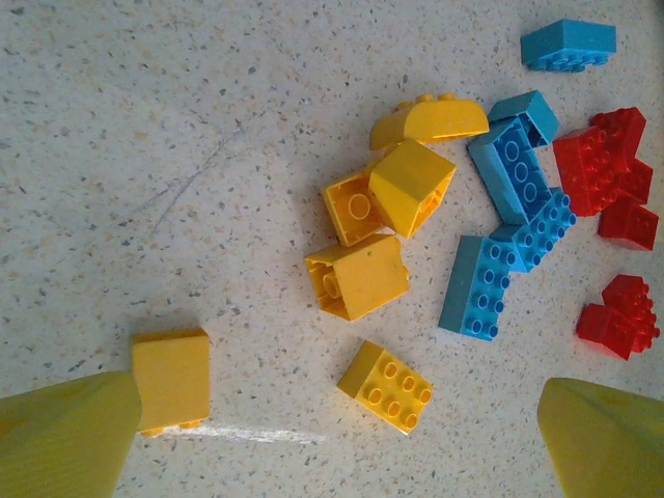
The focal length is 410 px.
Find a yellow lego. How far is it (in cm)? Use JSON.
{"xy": [379, 381], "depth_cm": 22.0}
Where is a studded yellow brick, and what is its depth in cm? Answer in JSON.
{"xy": [430, 118], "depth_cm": 21.0}
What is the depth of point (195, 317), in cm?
19.0
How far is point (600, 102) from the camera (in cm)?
33.8
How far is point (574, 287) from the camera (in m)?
0.336
